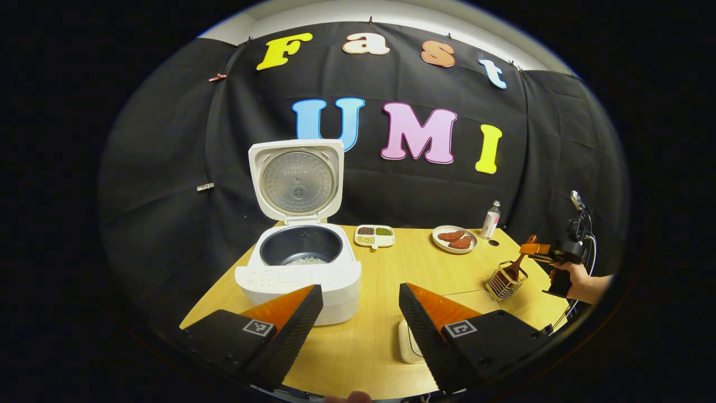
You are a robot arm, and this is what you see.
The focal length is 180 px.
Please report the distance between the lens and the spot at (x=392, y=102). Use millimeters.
roughly 653 mm

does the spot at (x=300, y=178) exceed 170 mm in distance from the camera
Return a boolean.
true

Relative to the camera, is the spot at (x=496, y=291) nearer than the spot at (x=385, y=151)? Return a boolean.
true

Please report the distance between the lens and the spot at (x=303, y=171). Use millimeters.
roughly 424 mm

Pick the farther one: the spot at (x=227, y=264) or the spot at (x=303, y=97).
the spot at (x=227, y=264)

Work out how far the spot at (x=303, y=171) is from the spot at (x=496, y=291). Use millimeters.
roughly 665 mm

